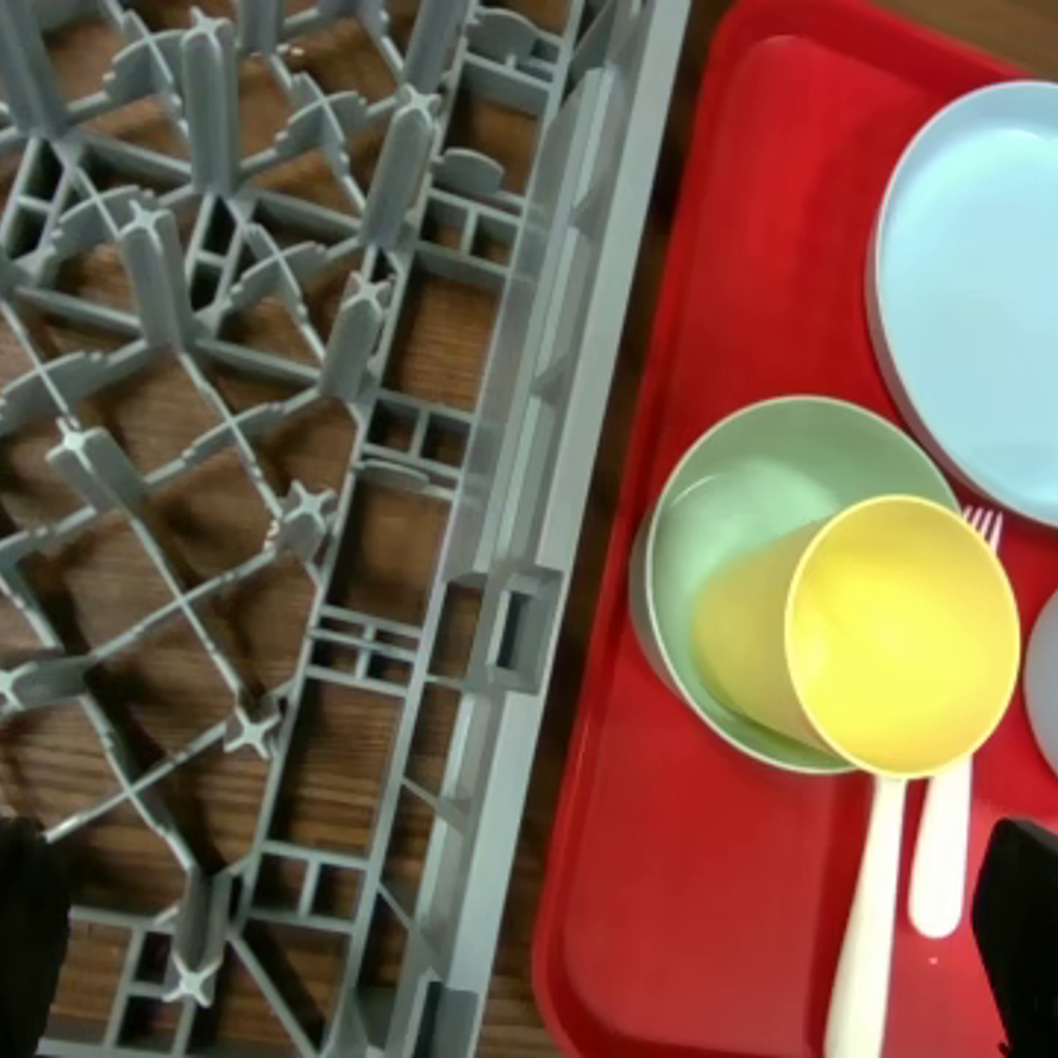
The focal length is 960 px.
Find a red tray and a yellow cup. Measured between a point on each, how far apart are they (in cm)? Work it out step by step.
Red tray: pixel (706, 841), depth ≈ 33.2 cm
Yellow cup: pixel (856, 636), depth ≈ 32.1 cm
Offset across the image ≈ 8.7 cm
Depth offset = 33.2 - 32.1 = 1.1 cm
Straight-line distance = sqrt(offset across the image^2 + depth offset^2) = sqrt(8.7^2 + 1.1^2) = 8.8 cm
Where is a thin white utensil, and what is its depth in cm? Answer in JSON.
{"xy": [936, 900], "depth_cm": 34.5}
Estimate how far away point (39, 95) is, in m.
0.262
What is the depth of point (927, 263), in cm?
38.2
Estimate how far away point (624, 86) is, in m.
0.262
